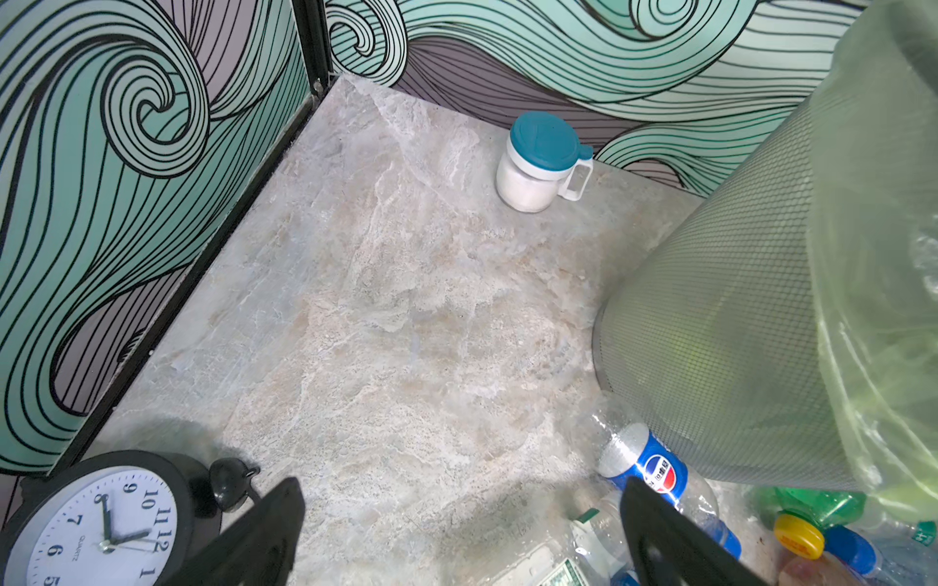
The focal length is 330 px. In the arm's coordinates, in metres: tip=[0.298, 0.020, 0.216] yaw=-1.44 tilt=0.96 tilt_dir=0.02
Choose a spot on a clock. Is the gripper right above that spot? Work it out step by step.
Clock: at (109, 523)
Where the gripper would land: (416, 489)
Error right in the image ≈ -0.199 m
Error up in the image ≈ -0.017 m
Image right, in the arm's axes = (cos(yaw), sin(yaw)) = (cos(-1.44), sin(-1.44)) = (0.130, -0.991)
Image up, in the arm's axes = (-sin(yaw), cos(yaw)) = (0.991, 0.130)
Move = error right × image right + error up × image up = -0.199 × (0.130, -0.991) + (-0.017) × (0.991, 0.130) = (-0.043, 0.195) m
Goal = tip + move = (0.298, 0.020) + (-0.043, 0.195) = (0.255, 0.215) m
Length of the move = √((-0.043)² + 0.195²) = 0.200 m
Lined up (within 0.02 m)? 0.200 ≥ 0.02, so no
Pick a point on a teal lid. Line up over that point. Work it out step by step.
Teal lid: at (545, 141)
Where the gripper would land: (416, 489)
Error right in the image ≈ 0.122 m
Error up in the image ≈ 0.326 m
Image right, in the arm's axes = (cos(yaw), sin(yaw)) = (cos(-1.44), sin(-1.44)) = (0.130, -0.991)
Image up, in the arm's axes = (-sin(yaw), cos(yaw)) = (0.991, 0.130)
Move = error right × image right + error up × image up = 0.122 × (0.130, -0.991) + 0.326 × (0.991, 0.130) = (0.339, -0.079) m
Goal = tip + move = (0.298, 0.020) + (0.339, -0.079) = (0.637, -0.059) m
Length of the move = √(0.339² + (-0.079)²) = 0.348 m
Lined up before the move (within 0.02 m)? 0.348 ≥ 0.02, so no
